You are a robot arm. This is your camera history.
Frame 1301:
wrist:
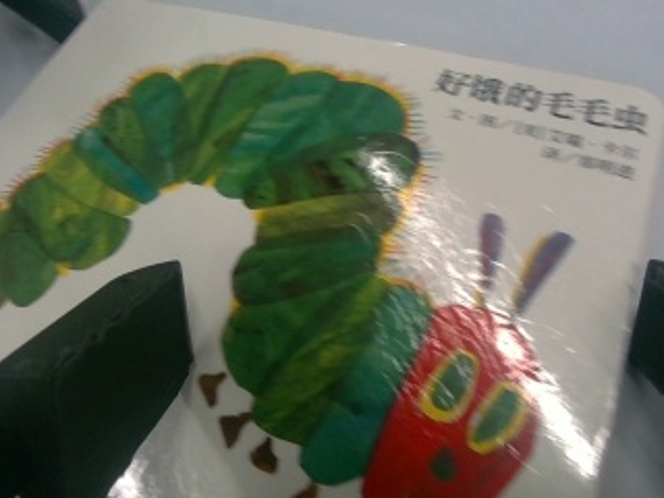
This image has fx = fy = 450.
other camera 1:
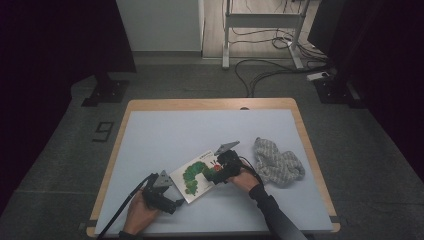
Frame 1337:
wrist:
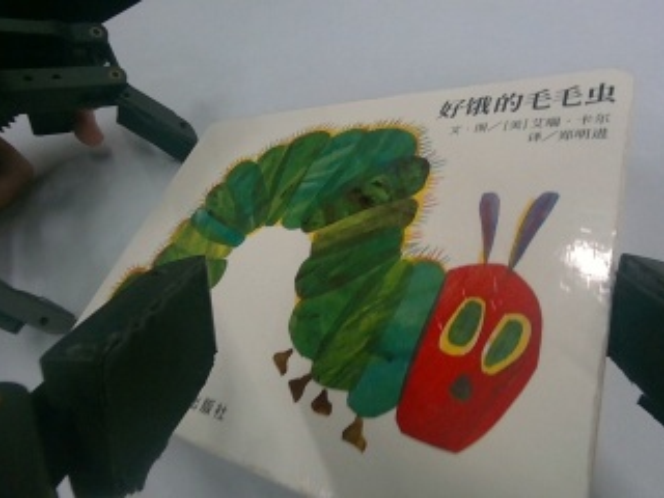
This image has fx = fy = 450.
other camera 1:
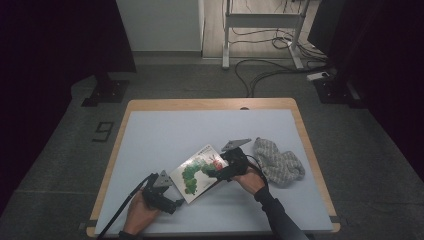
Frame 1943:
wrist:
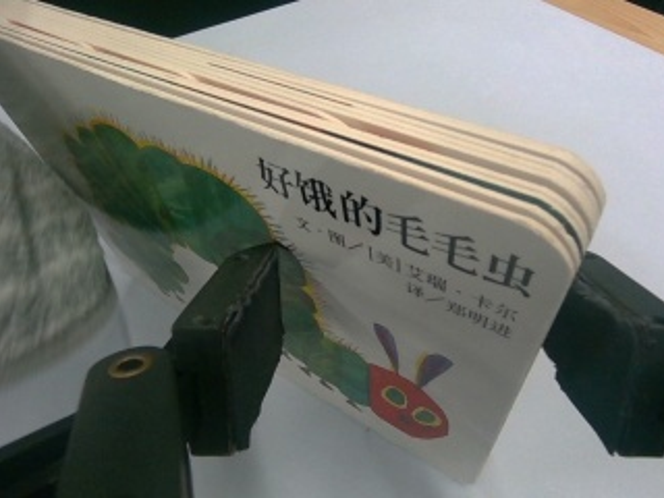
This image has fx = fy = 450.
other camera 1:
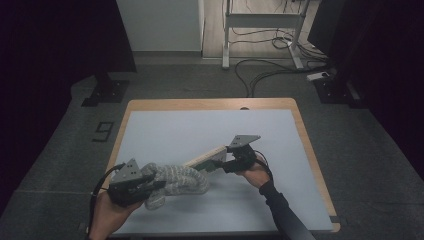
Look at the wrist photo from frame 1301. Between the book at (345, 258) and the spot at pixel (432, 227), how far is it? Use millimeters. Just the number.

21

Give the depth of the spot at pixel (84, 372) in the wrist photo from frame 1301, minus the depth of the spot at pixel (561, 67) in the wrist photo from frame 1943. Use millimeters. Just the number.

-239

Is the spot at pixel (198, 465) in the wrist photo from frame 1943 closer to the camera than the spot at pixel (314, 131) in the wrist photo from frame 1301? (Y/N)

N

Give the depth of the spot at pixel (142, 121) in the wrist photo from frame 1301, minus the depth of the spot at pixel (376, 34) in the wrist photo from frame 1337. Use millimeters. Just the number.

-116

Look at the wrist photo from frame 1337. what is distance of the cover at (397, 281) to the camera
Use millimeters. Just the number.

112

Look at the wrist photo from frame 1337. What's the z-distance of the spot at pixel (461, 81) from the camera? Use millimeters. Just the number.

209

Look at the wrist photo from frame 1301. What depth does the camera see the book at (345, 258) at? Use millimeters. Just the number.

102

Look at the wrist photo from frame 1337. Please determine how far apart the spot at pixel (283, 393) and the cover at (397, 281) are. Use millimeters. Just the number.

39

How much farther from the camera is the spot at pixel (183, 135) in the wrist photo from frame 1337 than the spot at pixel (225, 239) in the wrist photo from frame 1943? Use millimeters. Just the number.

117

